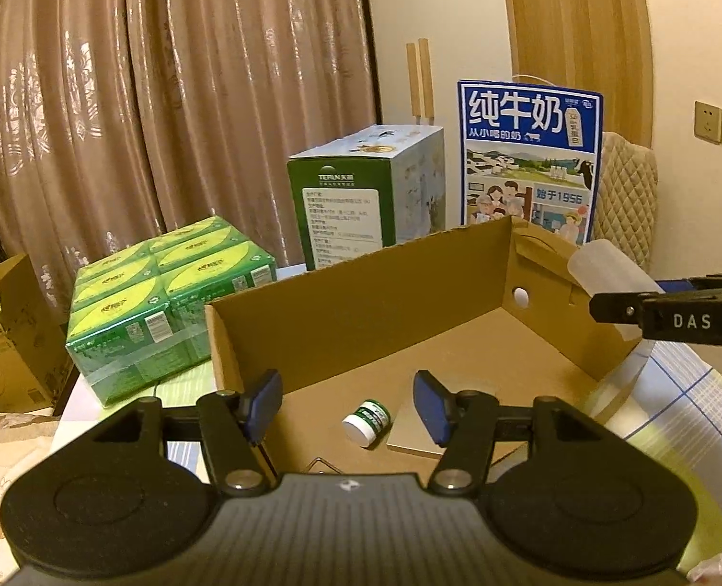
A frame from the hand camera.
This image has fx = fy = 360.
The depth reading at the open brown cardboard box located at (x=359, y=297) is 33.2 centimetres.
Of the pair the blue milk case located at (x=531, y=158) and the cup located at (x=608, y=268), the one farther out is the blue milk case.
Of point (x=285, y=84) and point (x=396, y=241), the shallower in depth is point (x=396, y=241).
